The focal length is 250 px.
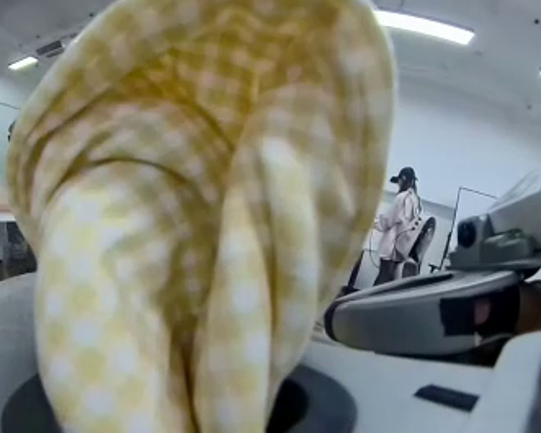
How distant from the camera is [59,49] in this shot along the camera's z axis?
8.048 ft

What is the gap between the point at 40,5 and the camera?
6.277 feet

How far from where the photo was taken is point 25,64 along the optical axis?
2706mm

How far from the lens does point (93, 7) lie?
235.8 cm

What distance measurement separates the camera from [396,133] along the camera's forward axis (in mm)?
3722

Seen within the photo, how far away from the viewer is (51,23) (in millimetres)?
2398

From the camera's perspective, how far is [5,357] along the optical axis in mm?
151

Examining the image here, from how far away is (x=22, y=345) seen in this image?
0.176 m

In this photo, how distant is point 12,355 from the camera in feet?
0.525
